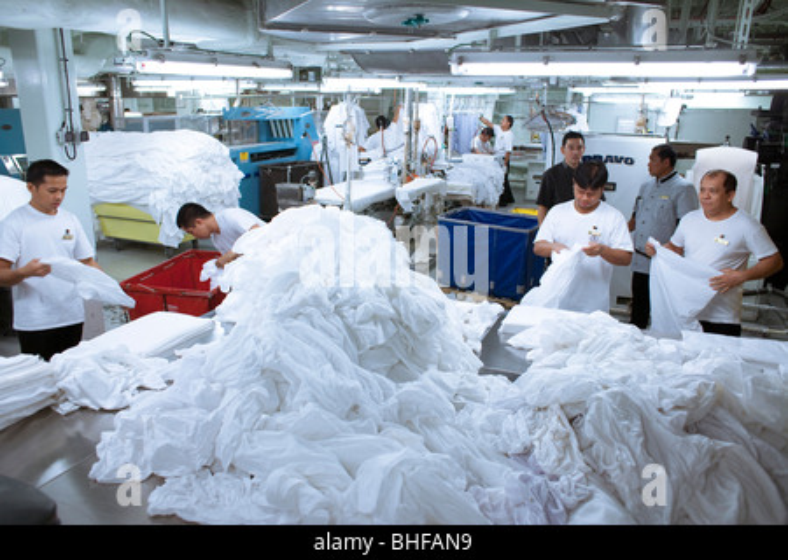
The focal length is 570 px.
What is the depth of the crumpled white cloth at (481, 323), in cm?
312.7
